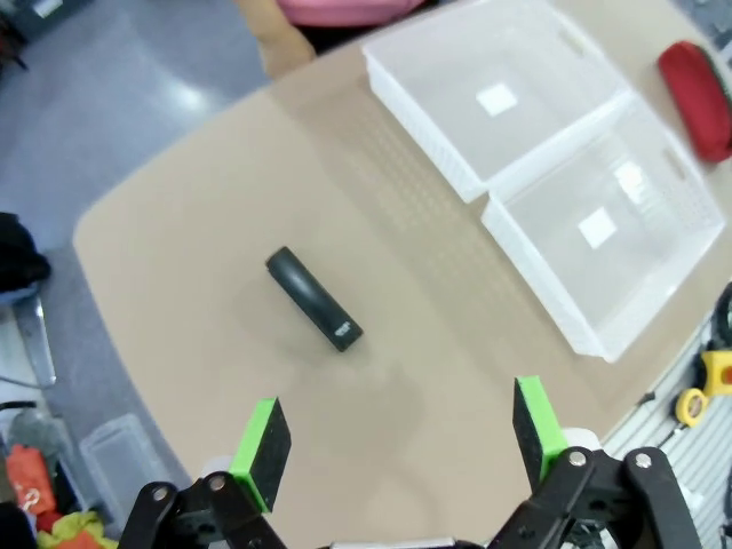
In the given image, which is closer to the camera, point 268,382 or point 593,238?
point 268,382

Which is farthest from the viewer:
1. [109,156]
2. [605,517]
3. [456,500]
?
[109,156]

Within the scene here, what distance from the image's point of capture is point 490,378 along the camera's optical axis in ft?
1.398

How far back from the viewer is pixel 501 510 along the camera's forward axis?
39.5 cm

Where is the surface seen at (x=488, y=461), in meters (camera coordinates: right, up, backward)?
(0.130, -0.194, -0.408)

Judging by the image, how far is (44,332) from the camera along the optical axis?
4.175 feet

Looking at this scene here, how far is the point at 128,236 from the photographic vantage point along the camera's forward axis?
44.4 centimetres

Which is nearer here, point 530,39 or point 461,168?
point 461,168

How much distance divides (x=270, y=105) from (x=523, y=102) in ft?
1.085

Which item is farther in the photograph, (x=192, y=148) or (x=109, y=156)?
(x=109, y=156)

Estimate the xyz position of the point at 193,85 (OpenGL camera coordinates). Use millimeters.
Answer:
(-738, 829, -1513)

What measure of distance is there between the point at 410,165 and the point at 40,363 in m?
1.611

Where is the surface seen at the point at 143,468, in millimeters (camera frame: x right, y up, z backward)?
(-768, -638, -1173)

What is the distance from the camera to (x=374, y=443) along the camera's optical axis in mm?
409

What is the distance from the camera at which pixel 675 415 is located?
552 millimetres

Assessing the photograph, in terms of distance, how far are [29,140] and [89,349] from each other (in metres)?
1.163

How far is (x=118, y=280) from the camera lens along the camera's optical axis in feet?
1.420

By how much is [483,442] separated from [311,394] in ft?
0.624

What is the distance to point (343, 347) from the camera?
401 millimetres

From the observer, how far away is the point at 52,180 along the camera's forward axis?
1.416 metres

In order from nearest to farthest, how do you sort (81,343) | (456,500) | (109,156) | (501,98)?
(456,500) → (501,98) → (81,343) → (109,156)

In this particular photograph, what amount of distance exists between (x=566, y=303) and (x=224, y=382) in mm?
358

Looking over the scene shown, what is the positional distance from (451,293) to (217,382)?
0.883ft
